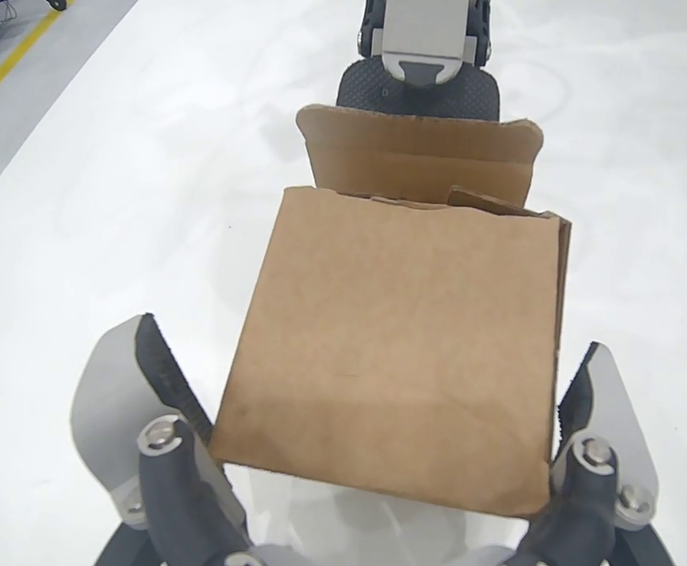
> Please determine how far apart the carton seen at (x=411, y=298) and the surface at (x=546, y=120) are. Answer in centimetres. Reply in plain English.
~22.7 cm
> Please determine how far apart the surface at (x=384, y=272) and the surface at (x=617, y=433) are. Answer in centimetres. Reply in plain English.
~7.1 cm
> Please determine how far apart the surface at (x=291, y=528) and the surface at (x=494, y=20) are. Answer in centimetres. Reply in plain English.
~39.5 cm
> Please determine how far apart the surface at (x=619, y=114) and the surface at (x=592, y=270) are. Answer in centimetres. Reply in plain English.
~13.8 cm
